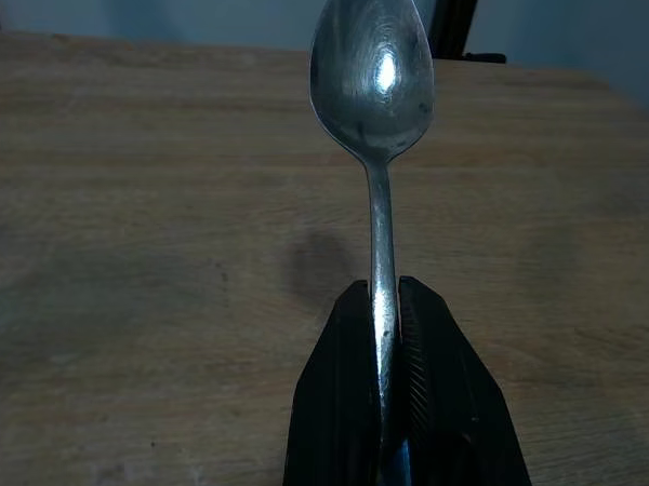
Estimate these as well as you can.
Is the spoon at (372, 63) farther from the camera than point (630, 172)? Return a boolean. false
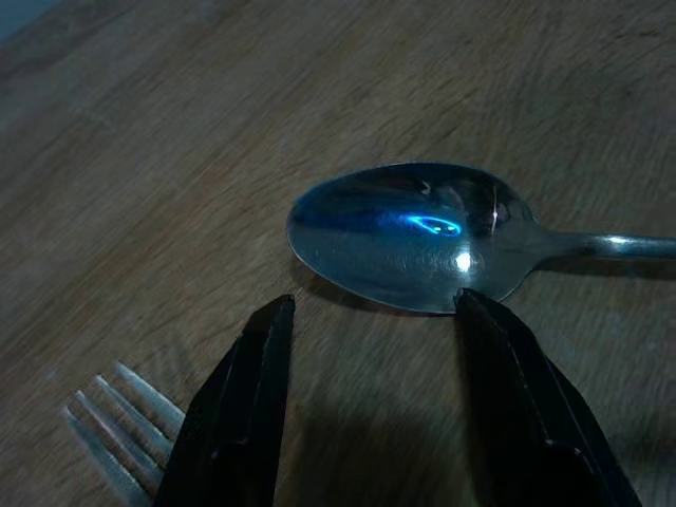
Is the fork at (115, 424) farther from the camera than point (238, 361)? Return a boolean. true
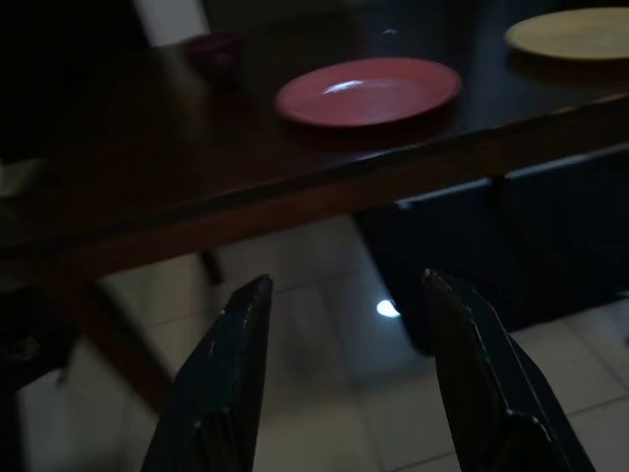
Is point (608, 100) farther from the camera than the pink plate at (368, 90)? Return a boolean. false
